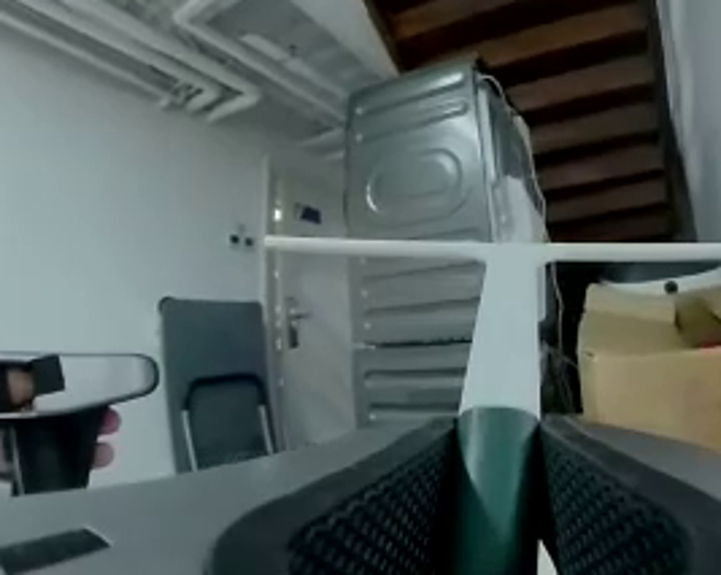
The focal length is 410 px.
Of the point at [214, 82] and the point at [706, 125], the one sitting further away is the point at [214, 82].
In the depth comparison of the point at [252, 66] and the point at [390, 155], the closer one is the point at [390, 155].
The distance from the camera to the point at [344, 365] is 10.6 feet.
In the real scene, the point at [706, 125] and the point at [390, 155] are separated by 4.6 feet, point to point.
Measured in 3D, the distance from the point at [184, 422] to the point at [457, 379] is 5.1 feet.
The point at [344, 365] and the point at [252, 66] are 7.0 feet apart.
